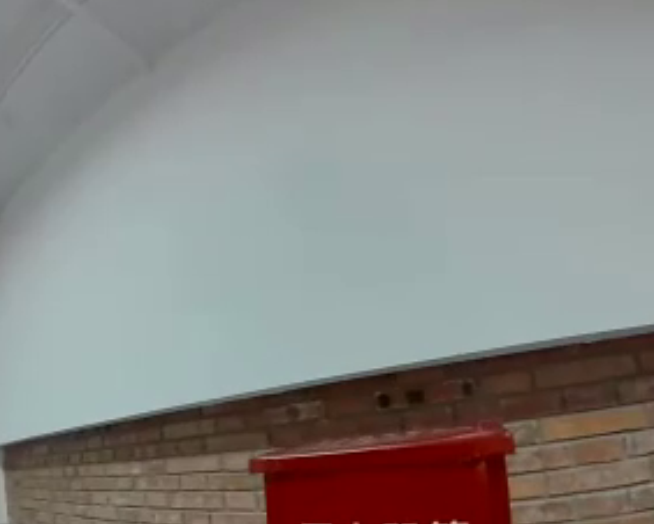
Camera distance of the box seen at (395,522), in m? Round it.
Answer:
0.35 metres.
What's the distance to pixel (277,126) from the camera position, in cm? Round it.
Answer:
112 centimetres.
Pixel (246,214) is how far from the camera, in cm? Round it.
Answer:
102 centimetres.
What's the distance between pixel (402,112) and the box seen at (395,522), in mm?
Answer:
948 millimetres.
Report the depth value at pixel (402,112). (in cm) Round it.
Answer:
96 centimetres.
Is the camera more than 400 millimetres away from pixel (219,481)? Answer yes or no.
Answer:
Yes.
